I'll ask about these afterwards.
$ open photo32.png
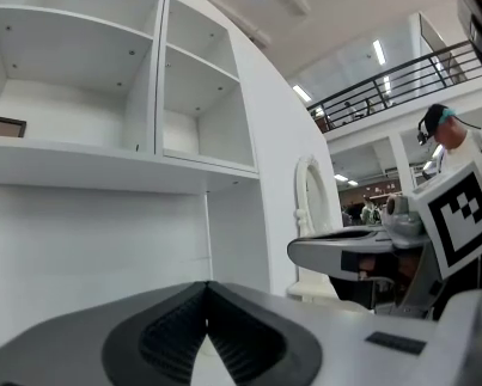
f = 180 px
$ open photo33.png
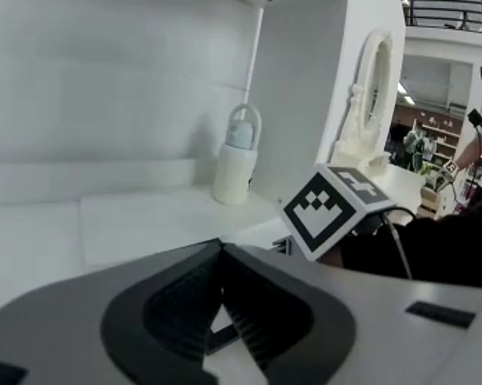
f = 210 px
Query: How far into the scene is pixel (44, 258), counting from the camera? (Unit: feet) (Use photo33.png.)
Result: About 0.8 ft
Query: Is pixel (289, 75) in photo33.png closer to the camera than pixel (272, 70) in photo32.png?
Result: Yes
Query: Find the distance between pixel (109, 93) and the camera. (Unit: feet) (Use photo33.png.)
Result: About 1.1 ft
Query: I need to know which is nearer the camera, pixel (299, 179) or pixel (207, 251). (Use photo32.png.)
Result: Pixel (207, 251)
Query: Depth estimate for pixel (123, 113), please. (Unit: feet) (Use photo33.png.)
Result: About 1.2 ft
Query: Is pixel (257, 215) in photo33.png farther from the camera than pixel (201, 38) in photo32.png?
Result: No
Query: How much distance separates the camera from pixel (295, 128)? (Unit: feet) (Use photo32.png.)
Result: About 4.9 ft
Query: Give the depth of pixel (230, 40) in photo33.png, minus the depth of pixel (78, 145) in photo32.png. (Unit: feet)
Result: 0.8 ft
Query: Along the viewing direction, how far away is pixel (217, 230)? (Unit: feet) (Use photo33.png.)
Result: About 1.3 ft
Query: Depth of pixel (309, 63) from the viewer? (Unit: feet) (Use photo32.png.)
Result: About 13.1 ft
